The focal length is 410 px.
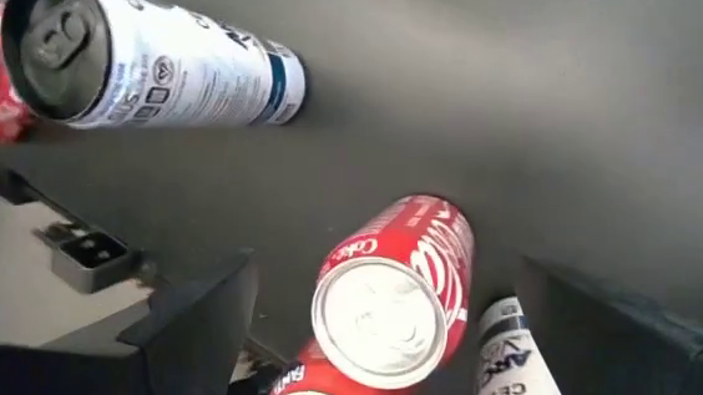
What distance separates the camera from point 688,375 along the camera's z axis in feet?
0.193

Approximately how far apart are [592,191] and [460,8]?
133 mm

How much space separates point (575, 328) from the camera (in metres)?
0.083

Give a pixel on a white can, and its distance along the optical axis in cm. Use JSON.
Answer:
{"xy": [510, 365], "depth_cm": 19.9}

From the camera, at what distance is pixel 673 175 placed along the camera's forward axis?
22.0 centimetres

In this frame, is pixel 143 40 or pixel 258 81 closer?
pixel 143 40

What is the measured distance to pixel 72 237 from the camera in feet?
1.138

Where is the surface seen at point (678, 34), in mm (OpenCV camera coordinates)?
(171, -85, 209)

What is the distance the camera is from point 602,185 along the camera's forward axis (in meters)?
0.232

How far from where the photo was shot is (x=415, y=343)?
5.85 inches

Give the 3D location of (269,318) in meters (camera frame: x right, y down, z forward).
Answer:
(-0.065, 0.097, 0.324)

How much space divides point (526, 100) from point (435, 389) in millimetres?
203

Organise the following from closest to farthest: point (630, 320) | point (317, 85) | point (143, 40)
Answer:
point (630, 320)
point (143, 40)
point (317, 85)

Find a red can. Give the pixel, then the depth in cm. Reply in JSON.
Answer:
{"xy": [398, 295], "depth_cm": 14.7}

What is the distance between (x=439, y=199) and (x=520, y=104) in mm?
74

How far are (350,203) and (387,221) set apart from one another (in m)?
0.101

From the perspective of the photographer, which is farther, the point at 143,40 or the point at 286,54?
the point at 286,54

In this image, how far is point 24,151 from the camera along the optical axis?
38.7 centimetres

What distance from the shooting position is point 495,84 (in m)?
0.242
